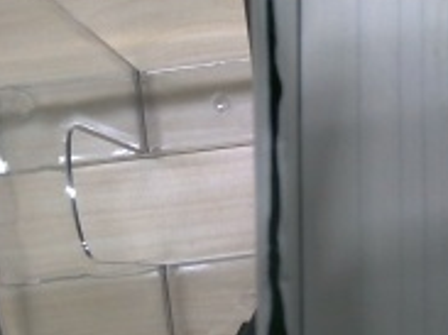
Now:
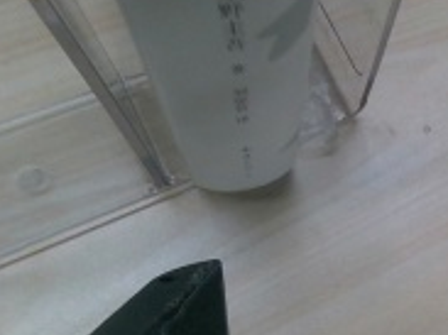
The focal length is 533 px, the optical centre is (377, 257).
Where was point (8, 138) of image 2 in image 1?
[240, 263]
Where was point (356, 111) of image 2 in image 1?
out of view
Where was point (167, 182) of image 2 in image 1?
hidden
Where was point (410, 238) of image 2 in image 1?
out of view
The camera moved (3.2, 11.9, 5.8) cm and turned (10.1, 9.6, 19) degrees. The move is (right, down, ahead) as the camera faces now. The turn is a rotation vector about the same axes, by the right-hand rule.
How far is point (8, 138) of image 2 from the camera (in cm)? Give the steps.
Match in image 1: (240, 263)
Lens distortion: too large to triangulate
Depth by eye ≈ 18.5 cm
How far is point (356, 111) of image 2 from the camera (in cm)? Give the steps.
Match in image 1: out of view, so can't triangulate
Depth by eye ≈ 20.7 cm
